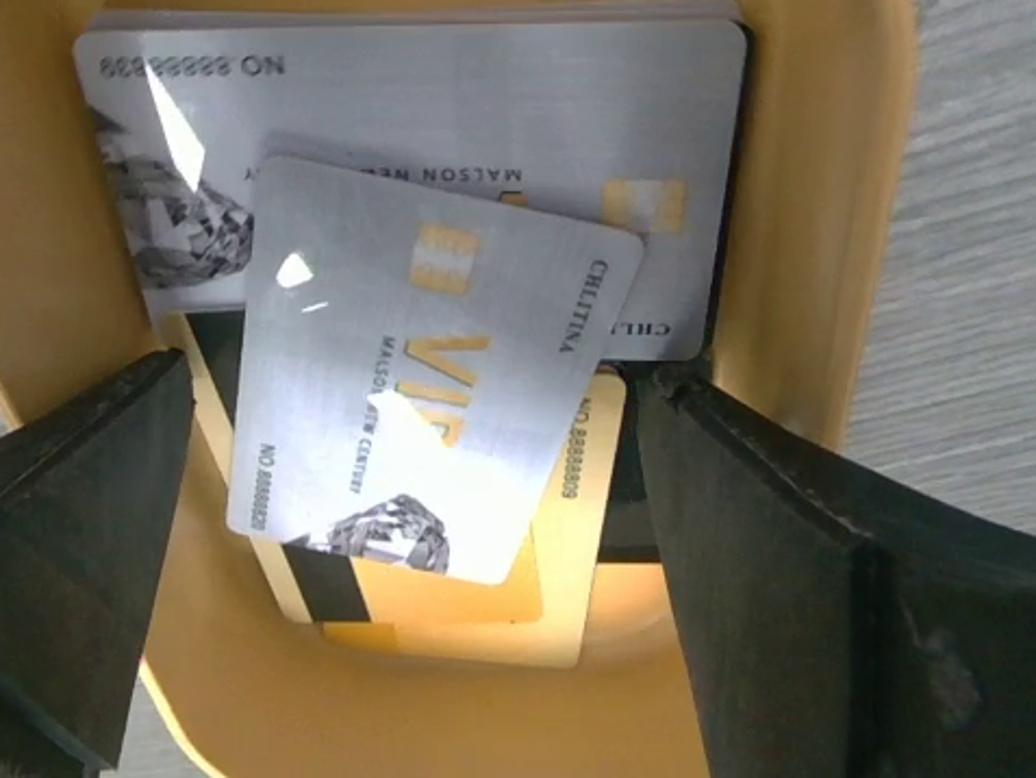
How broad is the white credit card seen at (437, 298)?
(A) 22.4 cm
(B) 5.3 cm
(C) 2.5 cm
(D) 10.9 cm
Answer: B
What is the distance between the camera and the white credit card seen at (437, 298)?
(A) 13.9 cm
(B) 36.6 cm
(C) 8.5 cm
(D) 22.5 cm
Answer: A
